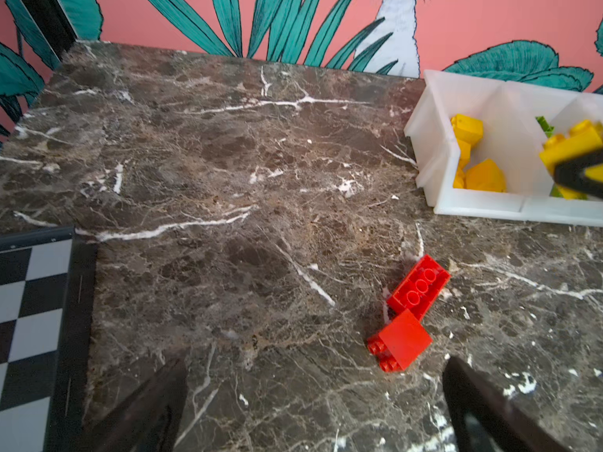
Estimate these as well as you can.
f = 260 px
Find out if point 118,164 is farther than 0.49 m from the camera
a) Yes
b) No
=> b) No
Find out if point 332,263 is farther than 0.6 m from the camera
a) Yes
b) No
=> b) No
Find out if point 73,357 is farther than 0.14 m from the camera
a) No
b) Yes
=> b) Yes
Find out if point 342,303 is farther than 0.6 m from the camera
a) Yes
b) No
=> b) No
Find out if point 485,223 is farther than 0.6 m from the camera
a) Yes
b) No
=> b) No
